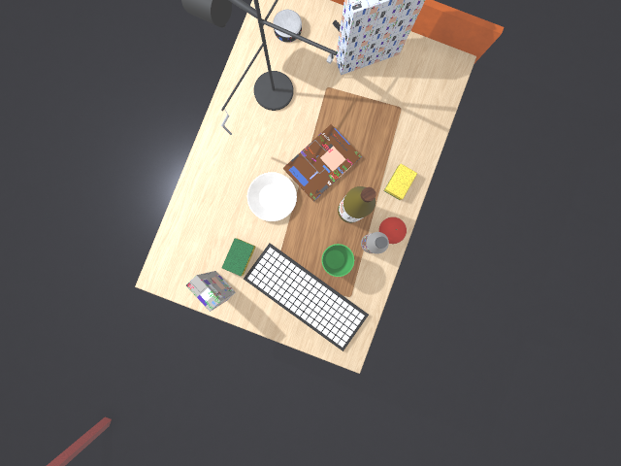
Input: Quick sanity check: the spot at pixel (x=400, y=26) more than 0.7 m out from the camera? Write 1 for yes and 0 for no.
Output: 1
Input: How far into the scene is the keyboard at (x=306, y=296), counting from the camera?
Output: The distance between the camera and the keyboard at (x=306, y=296) comes out to 1.01 m.
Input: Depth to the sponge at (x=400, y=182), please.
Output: The sponge at (x=400, y=182) appears at a camera distance of 1.01 m.
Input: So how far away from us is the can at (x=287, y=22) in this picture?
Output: The camera sees the can at (x=287, y=22) at a depth of 1.03 m.
